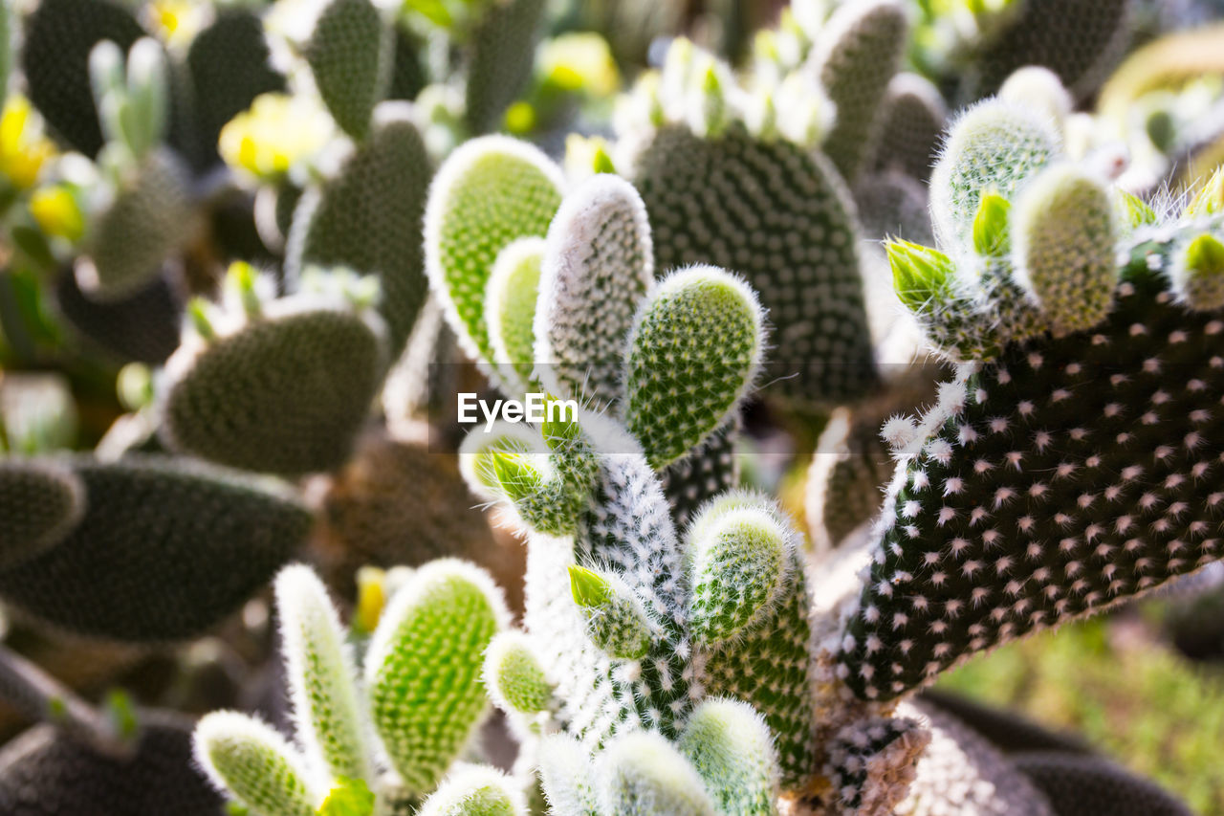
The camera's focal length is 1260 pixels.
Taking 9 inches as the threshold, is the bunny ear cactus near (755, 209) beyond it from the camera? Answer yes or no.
Yes

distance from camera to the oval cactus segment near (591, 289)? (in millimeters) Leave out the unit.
341

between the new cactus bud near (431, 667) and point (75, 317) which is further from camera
point (75, 317)

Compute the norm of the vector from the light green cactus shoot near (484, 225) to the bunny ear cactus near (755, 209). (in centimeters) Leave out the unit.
12.1

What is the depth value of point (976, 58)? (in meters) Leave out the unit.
0.577

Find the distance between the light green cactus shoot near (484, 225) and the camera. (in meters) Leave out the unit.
0.385

